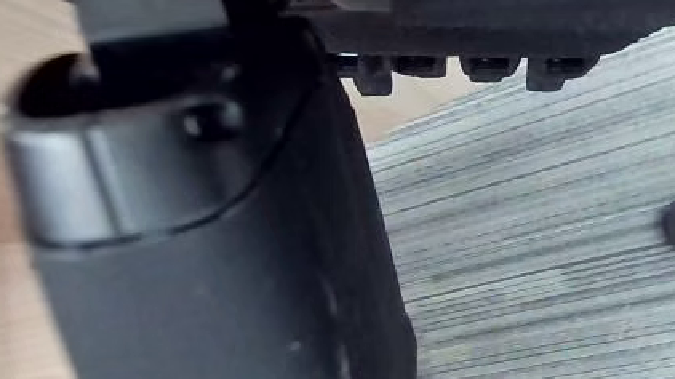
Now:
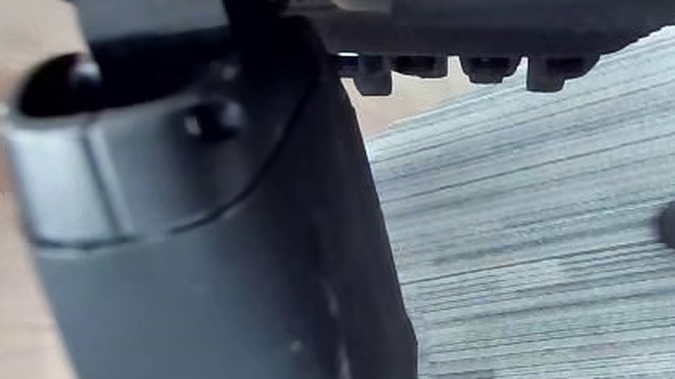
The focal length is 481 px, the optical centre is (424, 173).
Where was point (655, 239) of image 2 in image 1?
[658, 242]
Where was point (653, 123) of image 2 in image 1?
[649, 124]
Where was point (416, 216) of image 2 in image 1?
[410, 232]
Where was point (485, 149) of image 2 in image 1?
[478, 158]
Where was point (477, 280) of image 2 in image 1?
[479, 295]
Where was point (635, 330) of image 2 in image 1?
[645, 336]
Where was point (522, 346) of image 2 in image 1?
[531, 359]
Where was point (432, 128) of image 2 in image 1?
[420, 138]
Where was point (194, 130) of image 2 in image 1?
on the gripper
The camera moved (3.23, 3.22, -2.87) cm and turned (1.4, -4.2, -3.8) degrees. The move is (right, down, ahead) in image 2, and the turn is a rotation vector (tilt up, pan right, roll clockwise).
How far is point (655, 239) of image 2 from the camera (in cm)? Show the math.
In image 1: (658, 242)
Lens distortion: small
Corrected for the turn = (658, 242) rotated by (-1.4, 4.2, 3.8) degrees = (699, 274)
Parallax in x = 699 − 655 = 44 px
Pixels from centre = 699 − 424 = 275 px
Depth = (focal length × move right − pixels from centre × move ahead) ÷ parallax = (481 × 3.23 − 275 × (-2.87)) ÷ 44 = (1553.63 − (-789.25)) ÷ 44 = 2342.88 ÷ 44 = 53.2 cm
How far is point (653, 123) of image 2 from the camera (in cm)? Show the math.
In image 1: (649, 124)
Lens distortion: small
Corrected for the turn = (649, 124) rotated by (-1.4, 4.2, 3.8) degrees = (696, 151)
Parallax in x = 696 − 653 = 43 px
Pixels from centre = 696 − 424 = 272 px
Depth = (focal length × move right − pixels from centre × move ahead) ÷ parallax = (481 × 3.23 − 272 × (-2.87)) ÷ 43 = (1553.63 − (-780.64)) ÷ 43 = 2334.27 ÷ 43 = 54.3 cm
